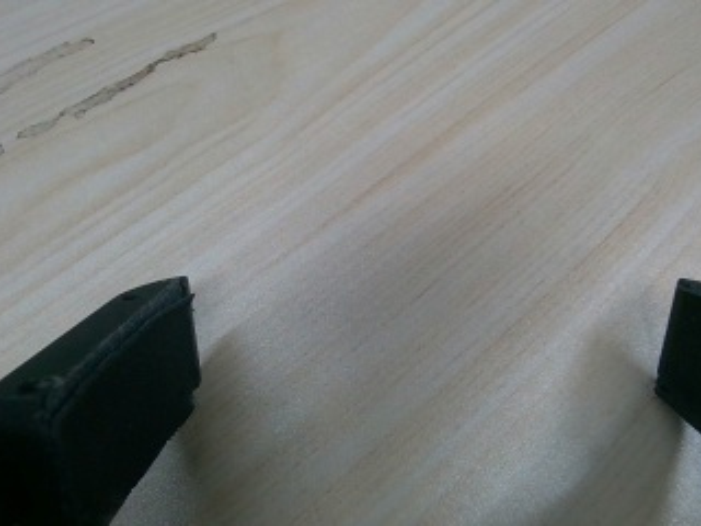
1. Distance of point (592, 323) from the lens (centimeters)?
About 10.9 centimeters from the camera.
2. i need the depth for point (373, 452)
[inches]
About 4.0 inches.
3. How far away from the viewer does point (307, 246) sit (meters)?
About 0.124 meters from the camera.
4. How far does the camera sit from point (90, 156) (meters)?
Approximately 0.142 meters.
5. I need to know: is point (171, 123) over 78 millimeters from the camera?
Yes
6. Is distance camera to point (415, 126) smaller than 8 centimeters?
No
